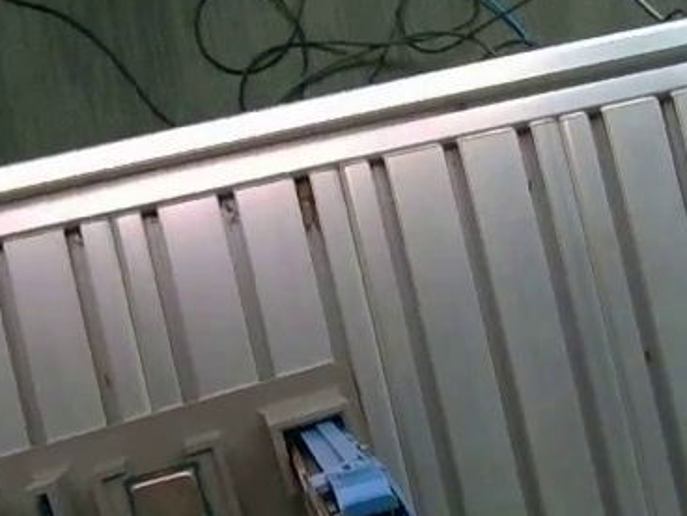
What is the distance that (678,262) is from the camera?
0.415 metres

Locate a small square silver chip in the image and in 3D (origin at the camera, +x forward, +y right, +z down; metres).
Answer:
[165,505], at (0.341, -0.085, 0.118)

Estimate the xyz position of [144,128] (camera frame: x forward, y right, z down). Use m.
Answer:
(1.191, -0.325, -0.212)

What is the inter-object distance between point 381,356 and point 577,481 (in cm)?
12.1

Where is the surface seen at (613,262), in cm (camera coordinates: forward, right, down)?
(41.0, 14.1, 0.3)

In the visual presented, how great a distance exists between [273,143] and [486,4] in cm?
102.4

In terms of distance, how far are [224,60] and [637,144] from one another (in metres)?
0.920

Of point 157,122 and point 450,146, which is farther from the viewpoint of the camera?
point 157,122

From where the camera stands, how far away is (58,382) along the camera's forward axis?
35.7 cm

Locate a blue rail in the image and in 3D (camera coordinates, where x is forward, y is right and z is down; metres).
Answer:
(357, 505), at (0.212, 0.004, 0.071)

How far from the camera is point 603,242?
41.0 cm

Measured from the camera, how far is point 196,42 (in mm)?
1217

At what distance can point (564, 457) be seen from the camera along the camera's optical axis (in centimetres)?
39.7

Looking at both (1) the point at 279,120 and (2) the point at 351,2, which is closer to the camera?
(1) the point at 279,120

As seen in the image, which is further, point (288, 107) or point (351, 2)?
point (351, 2)

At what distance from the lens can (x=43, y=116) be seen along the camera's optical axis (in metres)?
1.165

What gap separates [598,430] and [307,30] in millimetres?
989

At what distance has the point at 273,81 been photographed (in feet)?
4.050

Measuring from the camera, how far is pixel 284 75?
4.063 feet
